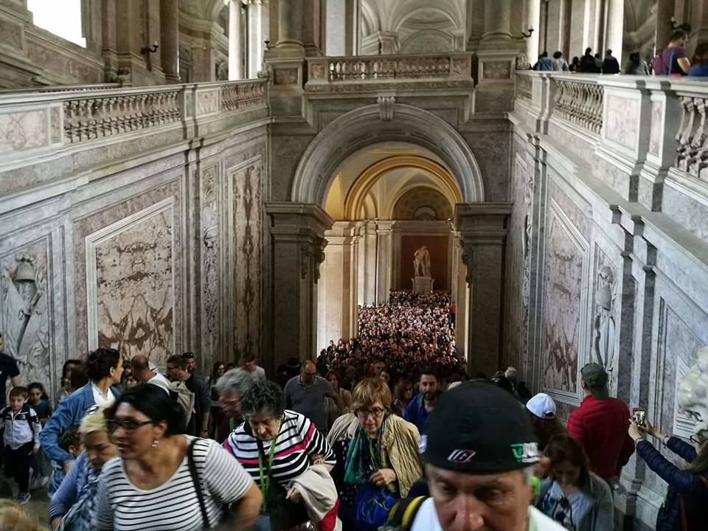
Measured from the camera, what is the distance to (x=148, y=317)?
9.26 m

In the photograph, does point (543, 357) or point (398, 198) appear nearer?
point (543, 357)

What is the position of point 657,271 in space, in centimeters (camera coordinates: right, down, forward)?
(201, 4, 466)

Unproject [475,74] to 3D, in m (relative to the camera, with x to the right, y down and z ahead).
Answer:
(2.46, -3.87, 14.28)

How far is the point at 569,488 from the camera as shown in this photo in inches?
120

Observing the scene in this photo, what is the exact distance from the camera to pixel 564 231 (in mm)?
7930

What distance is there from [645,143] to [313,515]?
3.50m

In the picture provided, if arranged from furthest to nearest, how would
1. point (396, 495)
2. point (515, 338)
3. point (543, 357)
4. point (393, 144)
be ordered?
point (393, 144) → point (515, 338) → point (543, 357) → point (396, 495)

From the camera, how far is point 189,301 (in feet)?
35.2

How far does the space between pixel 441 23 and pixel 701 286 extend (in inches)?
1364

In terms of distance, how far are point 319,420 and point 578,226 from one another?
324cm

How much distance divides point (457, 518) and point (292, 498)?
2.03m

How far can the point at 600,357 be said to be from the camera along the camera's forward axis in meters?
5.96

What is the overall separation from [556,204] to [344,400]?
135 inches

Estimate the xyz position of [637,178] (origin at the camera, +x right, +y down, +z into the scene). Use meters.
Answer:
(2.04, -0.62, 5.09)

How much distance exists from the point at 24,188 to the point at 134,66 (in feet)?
27.9

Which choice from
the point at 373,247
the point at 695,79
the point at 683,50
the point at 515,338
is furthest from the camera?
the point at 373,247

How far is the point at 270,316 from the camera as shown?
15.5m

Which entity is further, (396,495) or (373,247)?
(373,247)

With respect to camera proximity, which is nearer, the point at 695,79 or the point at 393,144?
the point at 695,79

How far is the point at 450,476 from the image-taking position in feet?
4.67

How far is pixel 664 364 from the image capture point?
466 cm

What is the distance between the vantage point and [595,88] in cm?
662
